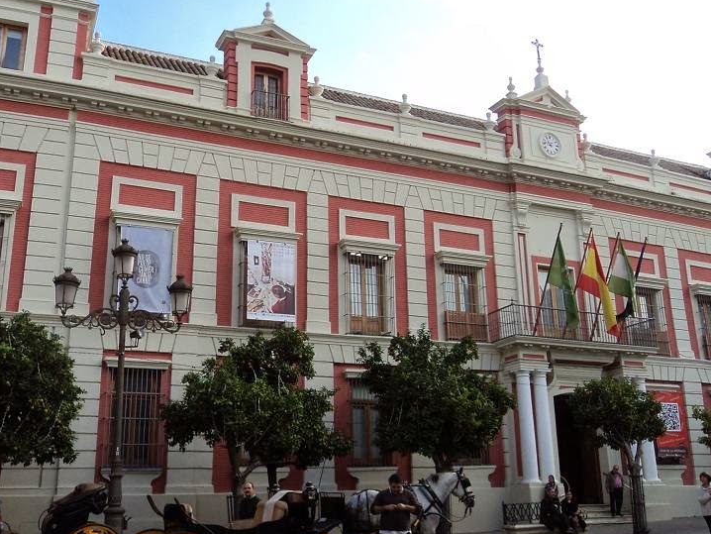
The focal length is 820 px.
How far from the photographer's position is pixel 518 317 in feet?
67.7

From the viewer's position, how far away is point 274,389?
1487 cm

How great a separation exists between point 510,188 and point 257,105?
7.14 m

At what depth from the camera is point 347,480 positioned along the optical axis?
699 inches

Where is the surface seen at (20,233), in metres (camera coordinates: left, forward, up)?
(6.66, 16.36, 0.67)

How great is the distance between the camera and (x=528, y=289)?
21263 millimetres

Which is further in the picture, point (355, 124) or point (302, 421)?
point (355, 124)

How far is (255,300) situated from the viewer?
17511 mm

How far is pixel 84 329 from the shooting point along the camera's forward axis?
16.2 m

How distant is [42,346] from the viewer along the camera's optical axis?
12.7 m

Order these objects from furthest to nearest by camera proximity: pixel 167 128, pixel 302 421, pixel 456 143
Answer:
pixel 456 143, pixel 167 128, pixel 302 421

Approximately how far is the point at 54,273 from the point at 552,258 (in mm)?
11975

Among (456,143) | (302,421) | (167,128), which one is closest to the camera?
(302,421)

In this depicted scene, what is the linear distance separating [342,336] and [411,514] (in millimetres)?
8984

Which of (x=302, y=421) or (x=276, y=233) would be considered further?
(x=276, y=233)

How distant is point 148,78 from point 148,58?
1.44 m

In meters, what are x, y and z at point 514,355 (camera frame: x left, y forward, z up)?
(-3.78, 19.73, -2.09)

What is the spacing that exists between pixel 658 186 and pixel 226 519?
637 inches

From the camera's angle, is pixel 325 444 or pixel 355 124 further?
pixel 355 124

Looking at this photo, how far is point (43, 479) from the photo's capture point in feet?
49.8

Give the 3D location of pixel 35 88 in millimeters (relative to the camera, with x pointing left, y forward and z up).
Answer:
(6617, 16866, 3683)

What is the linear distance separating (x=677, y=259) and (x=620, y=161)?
3.30m

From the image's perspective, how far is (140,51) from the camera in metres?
19.6
